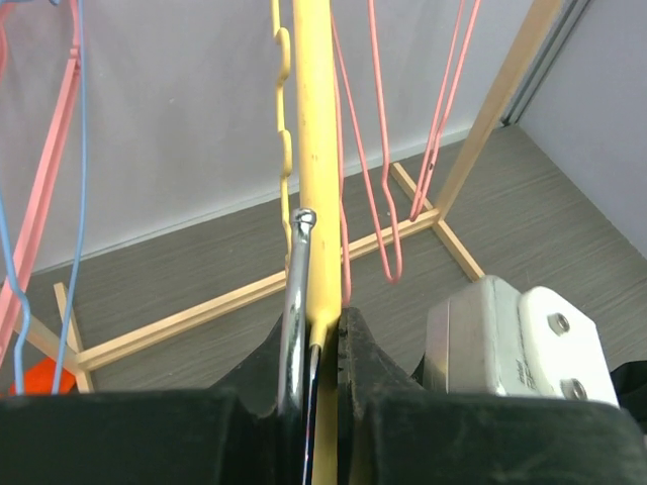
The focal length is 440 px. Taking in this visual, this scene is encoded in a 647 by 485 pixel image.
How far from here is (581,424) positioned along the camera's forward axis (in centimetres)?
3.2

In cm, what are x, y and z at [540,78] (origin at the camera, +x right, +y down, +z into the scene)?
(43.9, -33.2, 87.8)

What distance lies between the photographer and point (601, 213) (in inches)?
32.86

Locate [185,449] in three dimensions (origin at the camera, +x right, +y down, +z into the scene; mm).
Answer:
(-10, 15, 31)

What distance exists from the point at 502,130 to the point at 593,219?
0.859ft

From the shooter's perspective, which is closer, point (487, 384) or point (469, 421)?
point (469, 421)

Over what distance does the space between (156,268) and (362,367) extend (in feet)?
2.151

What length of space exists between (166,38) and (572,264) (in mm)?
726

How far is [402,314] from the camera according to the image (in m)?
0.682

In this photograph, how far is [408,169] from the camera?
0.853 metres

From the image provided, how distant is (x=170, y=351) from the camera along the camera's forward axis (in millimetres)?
617

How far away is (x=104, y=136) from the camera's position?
1.819 feet

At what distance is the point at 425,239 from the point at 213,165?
1.232 ft

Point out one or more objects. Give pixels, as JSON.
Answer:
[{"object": "yellow hanger", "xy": [316, 152]}]

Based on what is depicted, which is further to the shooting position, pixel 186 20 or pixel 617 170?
pixel 617 170

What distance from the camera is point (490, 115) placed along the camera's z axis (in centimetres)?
56.6

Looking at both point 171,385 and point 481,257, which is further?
point 481,257

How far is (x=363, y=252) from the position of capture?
0.726 m
